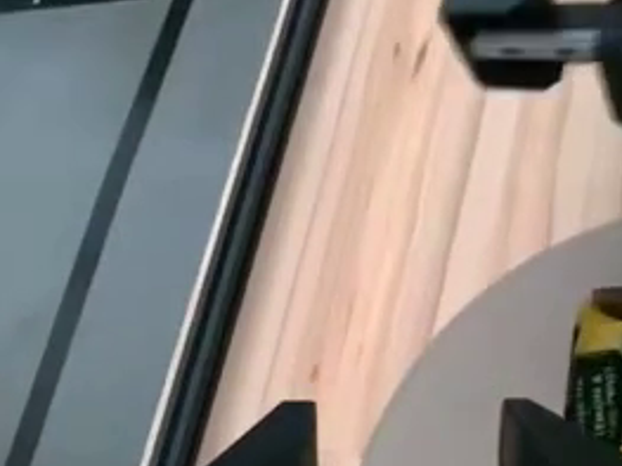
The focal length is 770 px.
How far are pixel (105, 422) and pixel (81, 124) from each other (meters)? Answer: About 0.80 m.
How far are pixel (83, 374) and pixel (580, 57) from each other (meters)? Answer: About 1.54 m.
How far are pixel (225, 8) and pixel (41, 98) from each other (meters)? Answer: About 0.57 m.
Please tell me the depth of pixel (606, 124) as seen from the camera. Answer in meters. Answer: About 0.43 m.
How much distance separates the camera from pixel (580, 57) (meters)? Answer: About 0.26 m.
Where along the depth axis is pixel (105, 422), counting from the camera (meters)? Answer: About 1.56 m.
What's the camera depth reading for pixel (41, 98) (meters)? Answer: About 2.11 m.
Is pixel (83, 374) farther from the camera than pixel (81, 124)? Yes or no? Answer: No.
